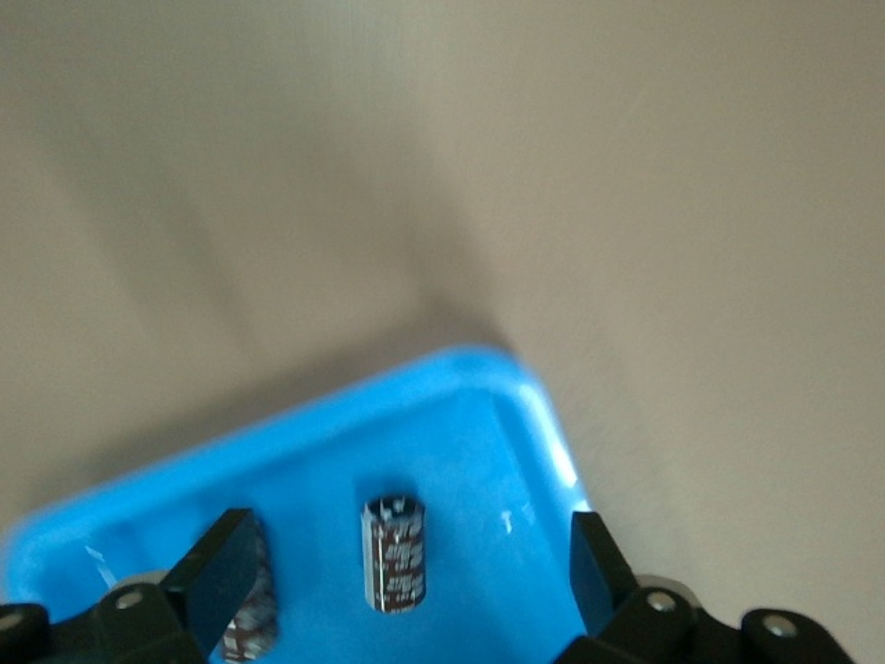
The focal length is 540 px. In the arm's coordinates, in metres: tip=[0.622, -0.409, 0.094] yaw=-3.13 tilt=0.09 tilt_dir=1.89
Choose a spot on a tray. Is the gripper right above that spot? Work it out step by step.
Tray: at (470, 415)
Where the gripper would land: (420, 431)
Error right in the image ≈ 0.025 m
Error up in the image ≈ 0.007 m
Image right, in the arm's axes = (cos(yaw), sin(yaw)) = (cos(-3.13), sin(-3.13)) = (-1.000, -0.012)
Image up, in the arm's axes = (-sin(yaw), cos(yaw)) = (0.012, -1.000)
Move = error right * image right + error up * image up = 0.025 * (-1.000, -0.012) + 0.007 * (0.012, -1.000) = (-0.025, -0.007) m
Target = tip + move = (0.622, -0.409) + (-0.025, -0.007) = (0.597, -0.416) m
Distance to move = sqrt((-0.025)^2 + (-0.007)^2) = 0.026 m
Lined up (within 0.02 m)? 0.026 >= 0.02, so no
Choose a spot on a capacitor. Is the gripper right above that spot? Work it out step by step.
Capacitor: at (396, 554)
Where the gripper would land: (420, 431)
Error right in the image ≈ -0.012 m
Error up in the image ≈ -0.051 m
Image right, in the arm's axes = (cos(yaw), sin(yaw)) = (cos(-3.13), sin(-3.13)) = (-1.000, -0.012)
Image up, in the arm's axes = (-sin(yaw), cos(yaw)) = (0.012, -1.000)
Move = error right * image right + error up * image up = -0.012 * (-1.000, -0.012) + (-0.051) * (0.012, -1.000) = (0.011, 0.051) m
Target = tip + move = (0.622, -0.409) + (0.011, 0.051) = (0.633, -0.358) m
Distance to move = sqrt(0.011^2 + 0.051^2) = 0.052 m
Lined up (within 0.02 m)? 0.052 >= 0.02, so no
